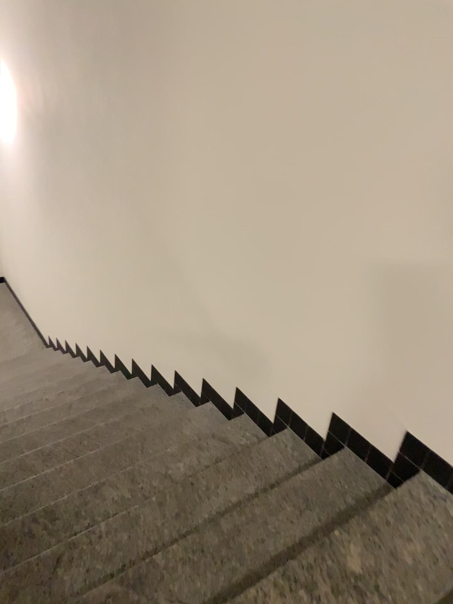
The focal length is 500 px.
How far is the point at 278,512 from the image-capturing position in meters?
1.71

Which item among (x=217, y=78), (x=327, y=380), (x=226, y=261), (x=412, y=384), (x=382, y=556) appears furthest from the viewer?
(x=226, y=261)

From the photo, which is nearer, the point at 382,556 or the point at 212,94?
the point at 382,556

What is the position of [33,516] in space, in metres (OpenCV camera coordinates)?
(-0.78, 0.89, 2.02)

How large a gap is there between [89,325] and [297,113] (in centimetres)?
299

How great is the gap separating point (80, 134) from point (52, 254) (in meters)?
1.53

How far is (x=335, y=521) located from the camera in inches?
61.6

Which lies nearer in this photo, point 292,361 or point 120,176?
point 292,361

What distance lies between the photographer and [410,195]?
5.01ft

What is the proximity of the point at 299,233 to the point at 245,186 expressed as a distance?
0.37m

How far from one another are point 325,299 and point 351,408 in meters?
0.44

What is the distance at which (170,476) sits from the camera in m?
2.10

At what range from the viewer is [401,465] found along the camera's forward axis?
1.78 meters

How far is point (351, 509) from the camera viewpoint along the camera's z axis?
1607mm

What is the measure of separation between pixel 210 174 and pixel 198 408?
4.33 feet

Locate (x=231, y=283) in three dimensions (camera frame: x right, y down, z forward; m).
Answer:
(0.03, -0.06, 2.44)

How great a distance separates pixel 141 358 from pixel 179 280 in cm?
94

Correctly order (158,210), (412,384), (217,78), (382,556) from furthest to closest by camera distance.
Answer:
(158,210), (217,78), (412,384), (382,556)

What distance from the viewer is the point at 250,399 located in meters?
2.52

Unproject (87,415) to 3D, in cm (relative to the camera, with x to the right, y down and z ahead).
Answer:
(-84, 73, 305)

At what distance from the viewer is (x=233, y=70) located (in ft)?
6.77

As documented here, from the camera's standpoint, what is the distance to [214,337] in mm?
2689

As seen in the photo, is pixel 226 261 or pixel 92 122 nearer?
pixel 226 261
